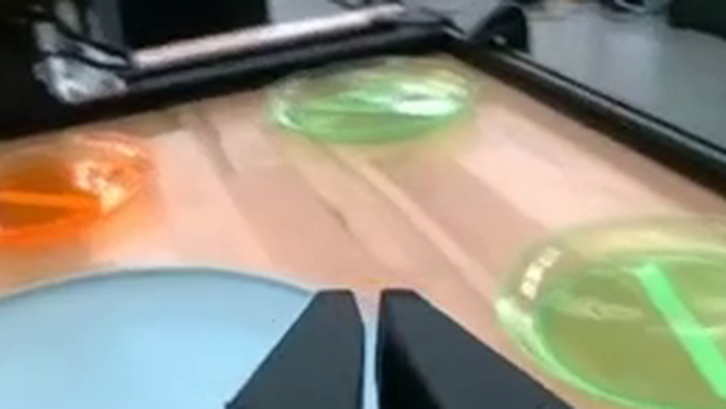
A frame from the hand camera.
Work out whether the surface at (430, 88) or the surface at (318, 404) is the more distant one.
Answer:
the surface at (430, 88)
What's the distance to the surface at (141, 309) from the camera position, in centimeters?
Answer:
41.8 cm
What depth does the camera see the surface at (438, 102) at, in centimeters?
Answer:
66.9 cm
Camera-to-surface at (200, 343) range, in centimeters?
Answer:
39.3 cm
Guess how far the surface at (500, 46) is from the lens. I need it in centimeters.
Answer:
75.4 cm
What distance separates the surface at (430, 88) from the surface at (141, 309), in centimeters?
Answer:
35.1 cm
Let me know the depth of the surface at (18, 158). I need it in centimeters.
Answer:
61.6 cm
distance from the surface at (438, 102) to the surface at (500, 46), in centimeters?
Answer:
11.6 cm
